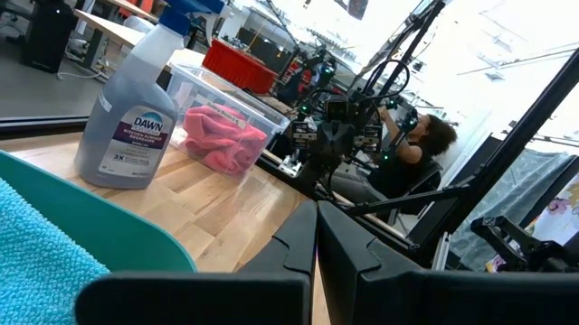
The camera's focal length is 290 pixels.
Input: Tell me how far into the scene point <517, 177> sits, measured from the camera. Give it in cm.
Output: 316.0
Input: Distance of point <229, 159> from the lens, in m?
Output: 0.606
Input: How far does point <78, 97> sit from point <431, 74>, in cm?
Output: 540.1
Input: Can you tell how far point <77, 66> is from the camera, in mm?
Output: 3424
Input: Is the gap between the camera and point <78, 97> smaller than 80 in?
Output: no
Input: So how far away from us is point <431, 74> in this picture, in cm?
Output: 538.1
